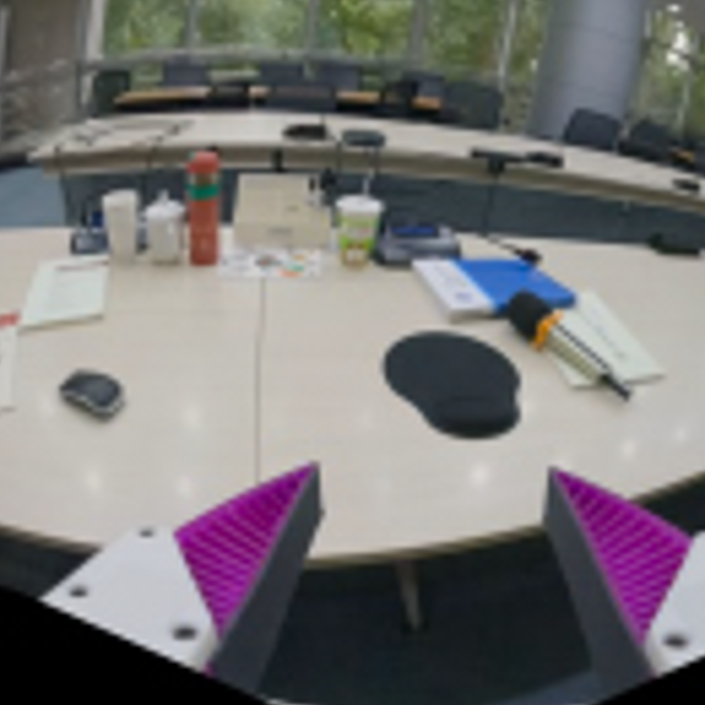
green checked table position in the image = No green checked table in view.
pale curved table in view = Yes.
